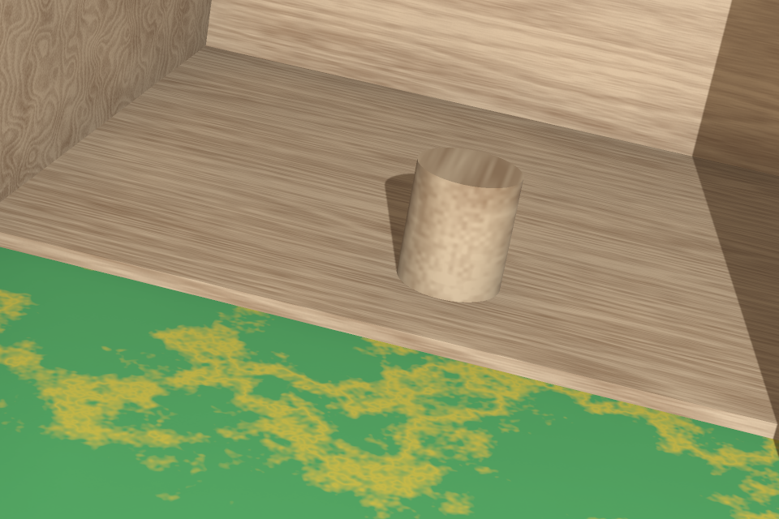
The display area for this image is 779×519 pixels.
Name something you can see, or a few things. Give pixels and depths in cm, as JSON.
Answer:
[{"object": "cylinder", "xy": [459, 224], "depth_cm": 62.5}]

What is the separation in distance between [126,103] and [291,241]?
156 millimetres

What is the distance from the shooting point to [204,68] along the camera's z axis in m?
0.851

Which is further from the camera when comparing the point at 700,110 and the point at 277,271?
the point at 700,110

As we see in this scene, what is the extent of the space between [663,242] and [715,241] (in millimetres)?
28

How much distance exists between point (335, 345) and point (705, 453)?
5.35 inches

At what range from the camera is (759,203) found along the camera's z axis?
803 mm

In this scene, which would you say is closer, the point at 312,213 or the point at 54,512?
the point at 54,512

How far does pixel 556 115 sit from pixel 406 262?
0.804ft

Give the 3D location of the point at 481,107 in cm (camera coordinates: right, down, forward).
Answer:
(4.8, -7.9, 86.8)

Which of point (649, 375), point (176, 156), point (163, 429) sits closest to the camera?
point (163, 429)

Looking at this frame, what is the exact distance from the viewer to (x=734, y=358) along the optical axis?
63.3 cm

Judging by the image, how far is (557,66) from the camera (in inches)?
33.54

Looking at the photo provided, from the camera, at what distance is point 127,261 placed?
621 mm

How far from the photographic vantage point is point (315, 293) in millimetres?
623

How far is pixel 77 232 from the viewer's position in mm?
637

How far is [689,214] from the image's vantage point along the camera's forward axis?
2.533 ft

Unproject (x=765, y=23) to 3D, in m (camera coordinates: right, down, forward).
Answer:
(0.186, -0.117, 0.822)
